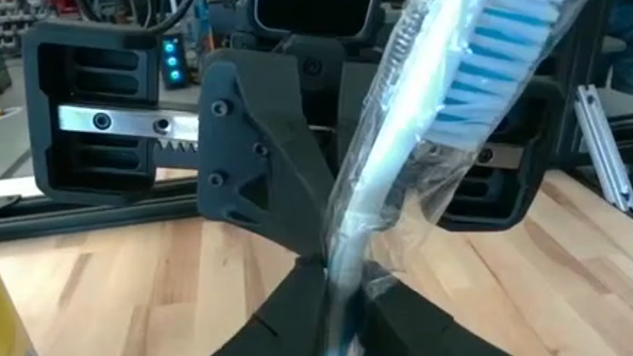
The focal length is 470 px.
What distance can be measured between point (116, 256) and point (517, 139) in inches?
18.41

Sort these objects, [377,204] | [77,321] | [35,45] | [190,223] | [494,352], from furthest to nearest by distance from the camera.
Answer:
[190,223] > [77,321] > [35,45] > [377,204] > [494,352]

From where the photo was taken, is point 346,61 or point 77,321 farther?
point 77,321

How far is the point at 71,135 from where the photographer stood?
17.2 centimetres

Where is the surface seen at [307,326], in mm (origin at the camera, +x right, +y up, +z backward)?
(-1, -23, -72)

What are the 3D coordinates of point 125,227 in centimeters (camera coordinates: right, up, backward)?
(-24.3, -6.3, -58.1)

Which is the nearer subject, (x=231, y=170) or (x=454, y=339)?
(x=454, y=339)

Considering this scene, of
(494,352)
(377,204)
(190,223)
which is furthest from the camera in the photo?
(190,223)

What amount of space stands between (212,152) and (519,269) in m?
0.392

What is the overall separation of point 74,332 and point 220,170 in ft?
1.100

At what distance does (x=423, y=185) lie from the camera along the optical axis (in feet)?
0.308

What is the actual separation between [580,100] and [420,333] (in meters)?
0.586

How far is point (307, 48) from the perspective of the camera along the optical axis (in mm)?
191

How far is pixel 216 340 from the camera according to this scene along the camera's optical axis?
392 millimetres

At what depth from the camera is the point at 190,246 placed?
1.749 feet

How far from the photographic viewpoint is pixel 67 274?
0.491 meters

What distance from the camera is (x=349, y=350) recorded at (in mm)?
93

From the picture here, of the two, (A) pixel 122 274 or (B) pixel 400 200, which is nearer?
(B) pixel 400 200

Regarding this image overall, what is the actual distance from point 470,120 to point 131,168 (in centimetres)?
13.8

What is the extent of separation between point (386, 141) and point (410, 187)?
0.43 inches

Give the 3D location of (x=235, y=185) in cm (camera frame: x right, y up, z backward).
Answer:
(-3.0, -0.3, -17.2)

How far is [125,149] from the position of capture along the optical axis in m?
0.179

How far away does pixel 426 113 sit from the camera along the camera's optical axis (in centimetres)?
8.8
